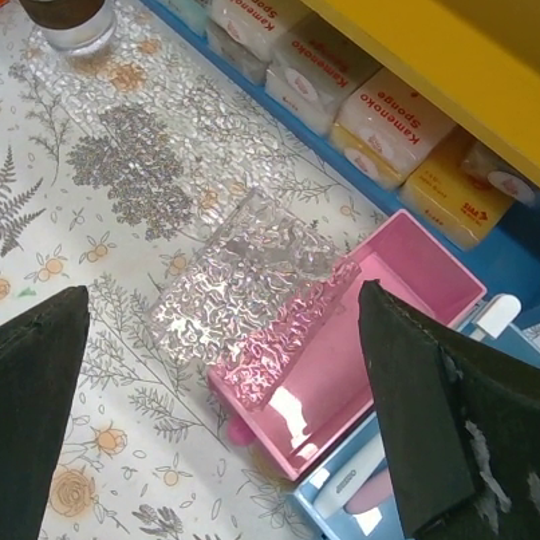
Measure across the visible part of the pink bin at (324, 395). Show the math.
Real size ~ 18.0 cm
Edges: (236, 442), (439, 245)
Apparent size = sqrt((439 - 236)**2 + (442 - 245)**2) = 283 px
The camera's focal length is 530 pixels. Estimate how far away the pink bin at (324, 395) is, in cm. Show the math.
Depth = focal length * real size / apparent size = 530 * 18.0 / 283 = 33.7 cm
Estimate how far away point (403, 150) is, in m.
0.374
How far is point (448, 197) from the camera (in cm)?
38.9
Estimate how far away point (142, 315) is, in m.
0.385
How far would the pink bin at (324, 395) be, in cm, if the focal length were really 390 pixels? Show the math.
Depth = focal length * real size / apparent size = 390 * 18.0 / 283 = 24.8 cm
